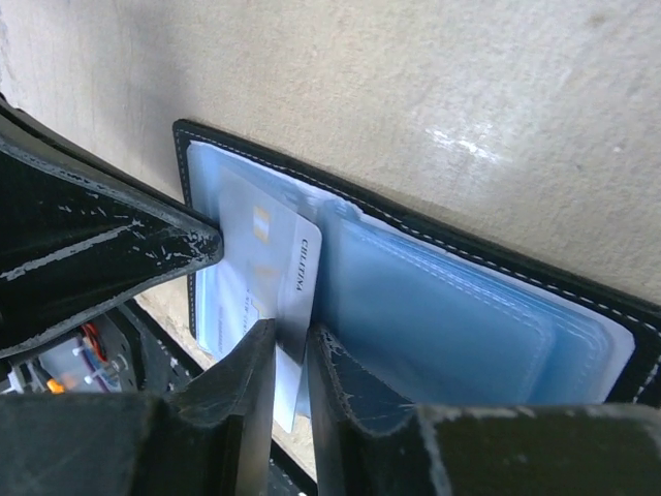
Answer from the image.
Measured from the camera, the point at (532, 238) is 9.4 cm away.
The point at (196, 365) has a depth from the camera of 25.6 cm.
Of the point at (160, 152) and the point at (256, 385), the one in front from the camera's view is the point at (256, 385).
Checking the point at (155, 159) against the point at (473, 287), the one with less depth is the point at (473, 287).
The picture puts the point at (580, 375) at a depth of 9.0 cm.
